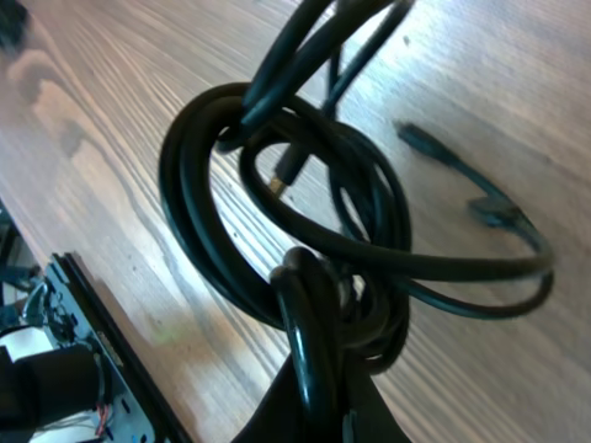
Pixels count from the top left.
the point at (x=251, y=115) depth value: 0.113 m
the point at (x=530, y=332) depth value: 0.210 m
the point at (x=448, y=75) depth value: 0.238 m
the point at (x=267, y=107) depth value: 0.113 m
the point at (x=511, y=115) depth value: 0.217 m
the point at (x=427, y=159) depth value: 0.244 m
